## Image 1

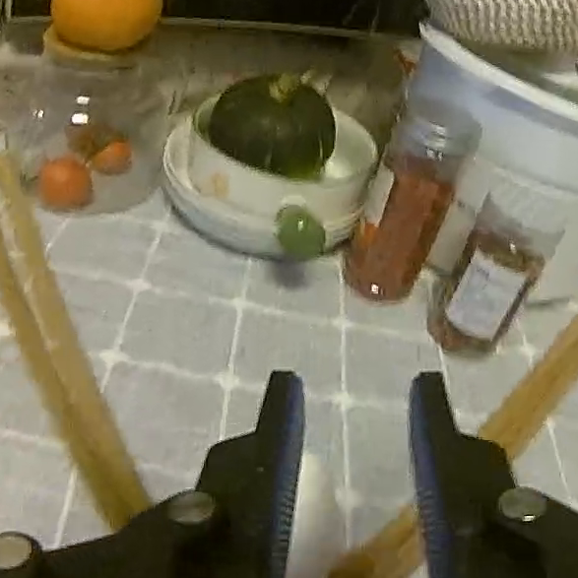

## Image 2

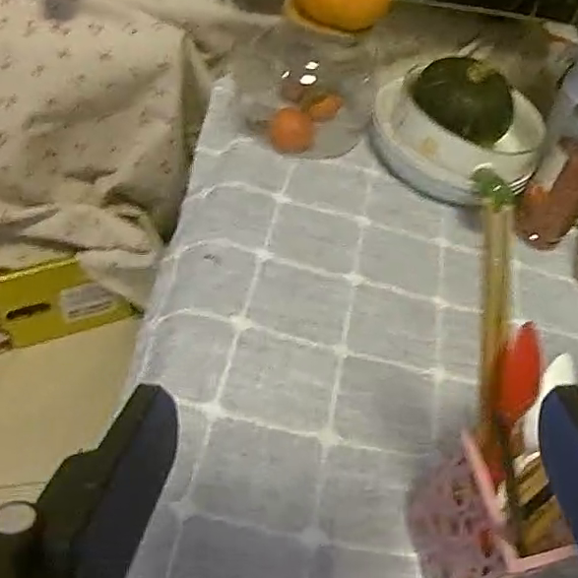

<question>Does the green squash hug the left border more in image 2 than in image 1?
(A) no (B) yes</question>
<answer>A</answer>
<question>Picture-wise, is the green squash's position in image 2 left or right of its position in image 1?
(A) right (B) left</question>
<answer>A</answer>
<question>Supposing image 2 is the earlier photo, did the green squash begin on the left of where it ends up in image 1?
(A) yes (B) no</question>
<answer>B</answer>
